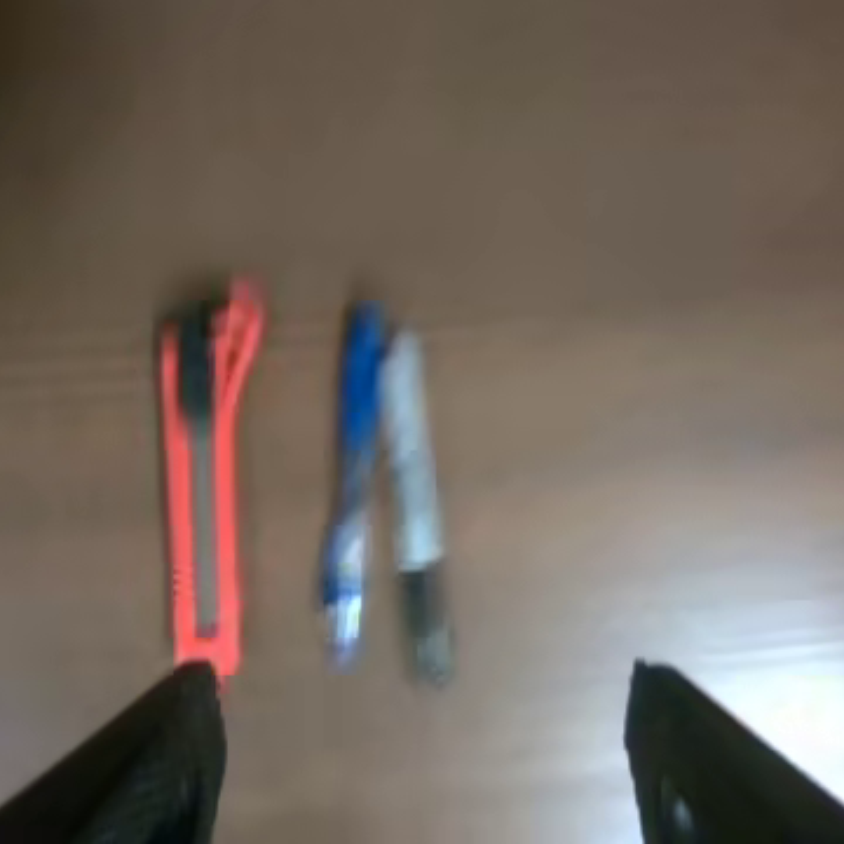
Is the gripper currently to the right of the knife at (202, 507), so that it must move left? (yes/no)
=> Yes.
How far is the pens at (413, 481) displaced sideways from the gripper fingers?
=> Left: 0.8 cm.
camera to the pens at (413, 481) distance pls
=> Roughly 30.9 cm.
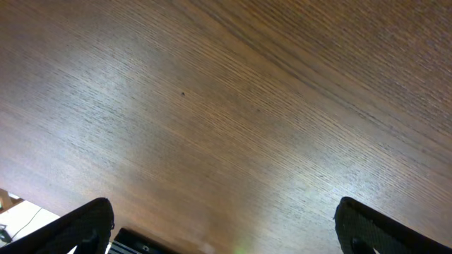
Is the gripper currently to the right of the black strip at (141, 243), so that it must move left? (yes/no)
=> Yes.
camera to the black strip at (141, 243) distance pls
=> Roughly 34.0 cm.
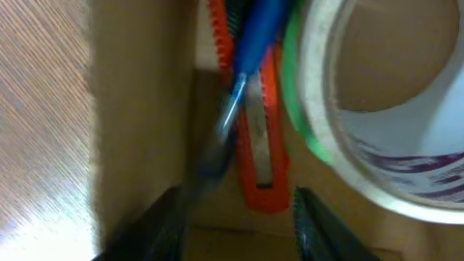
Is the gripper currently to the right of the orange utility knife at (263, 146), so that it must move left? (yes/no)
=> No.
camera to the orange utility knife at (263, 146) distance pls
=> Roughly 15.9 cm.
